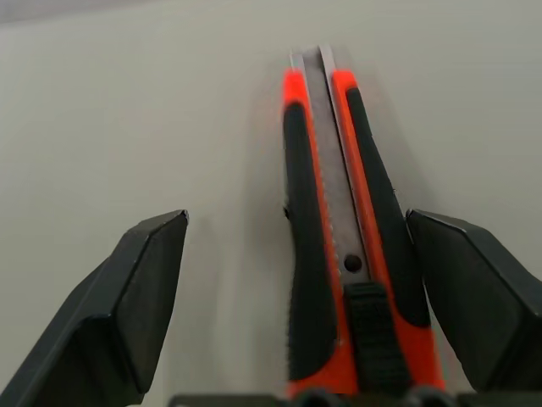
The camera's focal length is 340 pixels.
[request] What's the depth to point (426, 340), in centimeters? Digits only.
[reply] 7.6
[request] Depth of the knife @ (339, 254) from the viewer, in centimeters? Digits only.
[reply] 9.3
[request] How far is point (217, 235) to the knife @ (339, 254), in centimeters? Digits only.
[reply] 4.0
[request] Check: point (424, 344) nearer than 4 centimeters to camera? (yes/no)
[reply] no
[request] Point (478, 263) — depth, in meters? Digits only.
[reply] 0.068
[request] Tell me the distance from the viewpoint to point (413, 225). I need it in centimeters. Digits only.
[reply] 9.7
